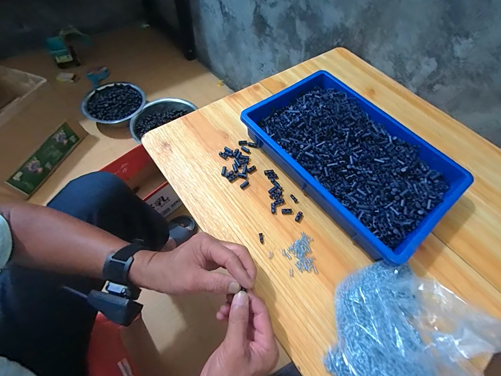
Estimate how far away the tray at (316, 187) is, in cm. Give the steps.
Edges: (253, 104), (421, 244)
True span ≈ 42.9 cm
Apparent span = sqrt((421 - 253)^2 + (244 - 104)^2) = 219 px
Focal length ≈ 230 px
Distance from the camera = focal length * true span / apparent span = 230 * 42.9 / 219 = 45.1 cm
